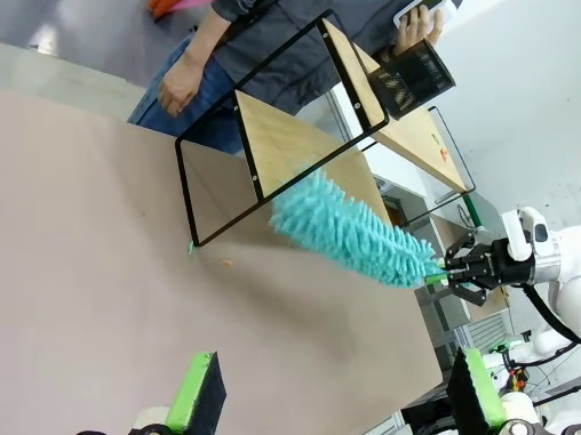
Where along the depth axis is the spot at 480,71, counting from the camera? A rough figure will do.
roughly 237 centimetres

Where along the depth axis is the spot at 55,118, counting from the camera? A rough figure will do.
roughly 54 centimetres

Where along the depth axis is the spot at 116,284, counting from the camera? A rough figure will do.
roughly 51 centimetres

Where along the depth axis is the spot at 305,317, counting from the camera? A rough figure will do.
roughly 77 centimetres

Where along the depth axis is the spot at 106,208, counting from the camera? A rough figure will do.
roughly 55 centimetres

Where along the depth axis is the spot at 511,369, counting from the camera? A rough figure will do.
roughly 181 centimetres

